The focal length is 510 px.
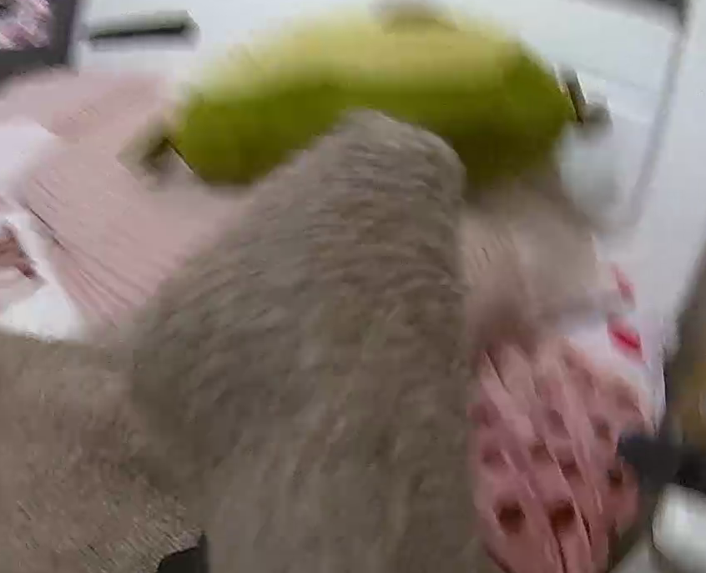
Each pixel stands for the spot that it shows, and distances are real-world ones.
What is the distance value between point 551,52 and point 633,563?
1.657 feet

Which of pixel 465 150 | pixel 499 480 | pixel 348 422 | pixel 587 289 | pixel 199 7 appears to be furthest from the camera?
pixel 199 7

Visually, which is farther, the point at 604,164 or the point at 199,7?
the point at 199,7

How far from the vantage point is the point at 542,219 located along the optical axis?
445 millimetres

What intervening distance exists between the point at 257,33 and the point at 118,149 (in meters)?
0.350

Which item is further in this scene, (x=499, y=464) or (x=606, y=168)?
(x=606, y=168)

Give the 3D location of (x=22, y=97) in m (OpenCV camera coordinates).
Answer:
(-0.699, -0.456, 0.905)

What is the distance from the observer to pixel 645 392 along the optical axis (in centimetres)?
38.7

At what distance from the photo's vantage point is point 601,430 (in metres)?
0.336

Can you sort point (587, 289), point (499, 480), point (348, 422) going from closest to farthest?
point (348, 422), point (499, 480), point (587, 289)

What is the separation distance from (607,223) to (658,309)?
10.3 centimetres

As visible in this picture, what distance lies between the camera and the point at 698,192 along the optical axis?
1.417 feet

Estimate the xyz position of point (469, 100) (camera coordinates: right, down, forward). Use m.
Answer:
(0.084, -0.135, 0.344)

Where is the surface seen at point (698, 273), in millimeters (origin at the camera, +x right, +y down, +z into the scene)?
(355, -30, 442)

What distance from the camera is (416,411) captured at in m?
0.081

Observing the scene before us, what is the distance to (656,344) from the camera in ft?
1.464

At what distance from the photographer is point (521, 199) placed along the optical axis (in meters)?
0.447

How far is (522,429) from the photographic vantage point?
1.078ft

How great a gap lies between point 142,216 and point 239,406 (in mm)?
389

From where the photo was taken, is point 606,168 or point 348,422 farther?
point 606,168

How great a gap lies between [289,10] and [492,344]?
0.624m

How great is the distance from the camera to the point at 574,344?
1.378 feet

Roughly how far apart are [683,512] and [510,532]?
0.491ft
